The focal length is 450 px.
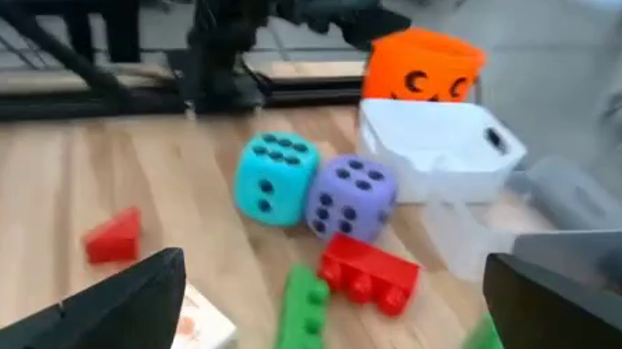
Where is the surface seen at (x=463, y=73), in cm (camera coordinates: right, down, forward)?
(21.8, -14.5, 65.6)

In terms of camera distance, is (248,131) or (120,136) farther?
(248,131)

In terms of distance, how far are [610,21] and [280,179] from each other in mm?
5823

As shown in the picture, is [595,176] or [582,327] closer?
[582,327]

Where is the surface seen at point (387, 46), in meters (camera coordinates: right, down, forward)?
(0.107, -0.181, 0.644)

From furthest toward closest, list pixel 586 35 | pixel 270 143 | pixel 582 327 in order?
pixel 586 35
pixel 270 143
pixel 582 327

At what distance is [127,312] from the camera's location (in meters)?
0.076

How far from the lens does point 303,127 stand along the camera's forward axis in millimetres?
704

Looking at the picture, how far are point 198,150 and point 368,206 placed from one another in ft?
0.890

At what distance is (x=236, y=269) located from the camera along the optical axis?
0.454m

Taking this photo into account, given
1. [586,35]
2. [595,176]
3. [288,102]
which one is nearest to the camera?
[288,102]

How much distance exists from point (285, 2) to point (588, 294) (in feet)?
1.367

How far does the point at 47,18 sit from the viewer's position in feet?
3.195

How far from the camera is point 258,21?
0.593 meters

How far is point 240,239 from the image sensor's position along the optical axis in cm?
49.0

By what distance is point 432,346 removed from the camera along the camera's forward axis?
0.418 meters

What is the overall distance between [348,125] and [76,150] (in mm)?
402

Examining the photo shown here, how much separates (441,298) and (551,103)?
124.60 inches

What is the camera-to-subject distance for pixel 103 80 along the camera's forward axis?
0.633m

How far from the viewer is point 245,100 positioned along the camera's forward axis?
2.276ft

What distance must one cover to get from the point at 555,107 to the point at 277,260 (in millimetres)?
3186

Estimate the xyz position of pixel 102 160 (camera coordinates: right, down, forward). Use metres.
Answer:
(-0.266, -0.018, 0.562)
